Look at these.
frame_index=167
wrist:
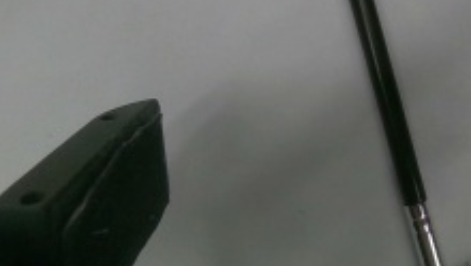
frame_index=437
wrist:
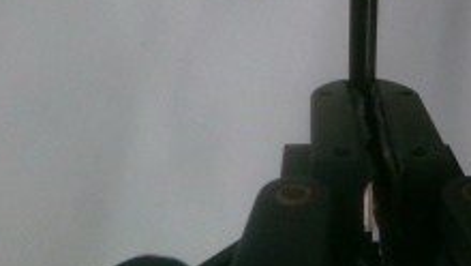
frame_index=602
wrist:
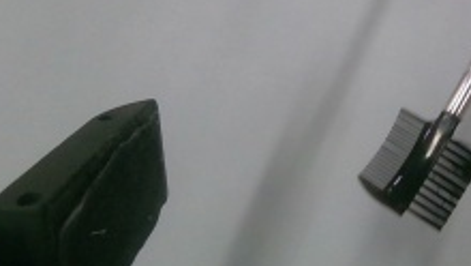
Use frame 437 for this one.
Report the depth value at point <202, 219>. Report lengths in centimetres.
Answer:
19.9
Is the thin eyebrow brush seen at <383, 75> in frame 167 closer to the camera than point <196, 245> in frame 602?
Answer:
yes
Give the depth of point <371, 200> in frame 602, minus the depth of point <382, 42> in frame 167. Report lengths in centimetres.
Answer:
5.6
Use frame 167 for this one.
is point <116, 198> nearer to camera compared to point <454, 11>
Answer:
yes
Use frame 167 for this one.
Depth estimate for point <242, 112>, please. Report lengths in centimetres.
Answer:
12.0
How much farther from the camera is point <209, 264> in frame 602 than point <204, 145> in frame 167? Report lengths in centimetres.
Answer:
4.6
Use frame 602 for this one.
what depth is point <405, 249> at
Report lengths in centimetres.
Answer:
16.1
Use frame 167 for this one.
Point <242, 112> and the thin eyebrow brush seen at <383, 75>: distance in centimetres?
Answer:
3.7
